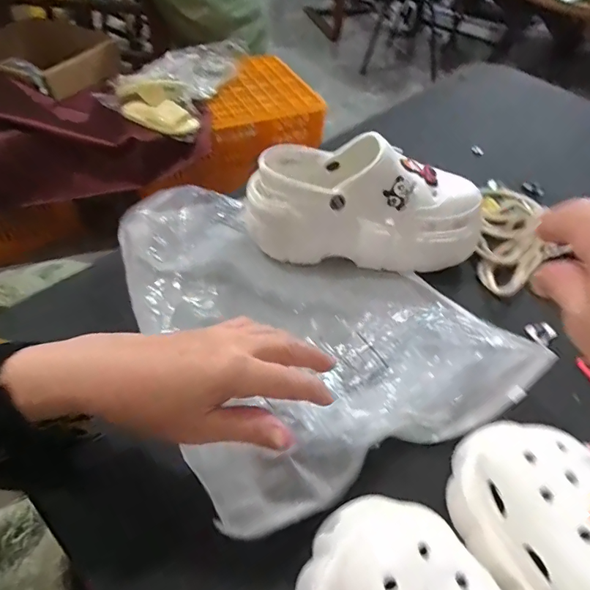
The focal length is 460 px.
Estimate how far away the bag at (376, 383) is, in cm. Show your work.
Opposite edges: (216, 521), (556, 357)
Physical size ≈ 34.8 cm
Apparent size = √((556 − 216)² + (521 − 357)²) = 377 px
Distance = focal length × physical size ÷ apparent size = 460 × 34.8 ÷ 377 = 42.5 cm
